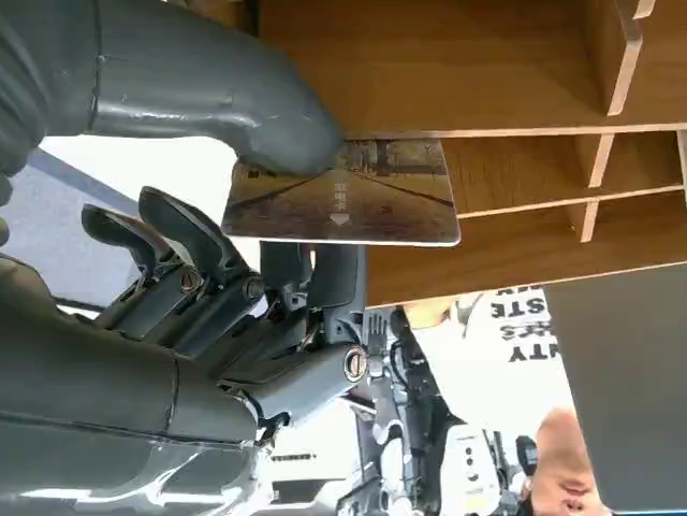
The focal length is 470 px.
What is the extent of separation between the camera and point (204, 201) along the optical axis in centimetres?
42.2

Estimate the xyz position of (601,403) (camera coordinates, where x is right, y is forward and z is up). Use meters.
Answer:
(0.167, 0.304, -0.094)

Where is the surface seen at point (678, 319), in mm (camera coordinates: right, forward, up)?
(222, 312, -41)

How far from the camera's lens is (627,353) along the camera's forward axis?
0.31 meters

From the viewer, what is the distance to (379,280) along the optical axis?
208 mm

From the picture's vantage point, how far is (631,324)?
0.32 meters

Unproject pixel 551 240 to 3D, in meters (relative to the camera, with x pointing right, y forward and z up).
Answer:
(0.090, 0.203, 0.008)

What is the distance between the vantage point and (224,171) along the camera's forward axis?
37.9 centimetres

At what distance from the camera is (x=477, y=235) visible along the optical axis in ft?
0.68

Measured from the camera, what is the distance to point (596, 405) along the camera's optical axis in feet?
1.00

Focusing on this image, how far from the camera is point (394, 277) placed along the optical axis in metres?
0.21

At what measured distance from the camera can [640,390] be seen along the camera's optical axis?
300mm
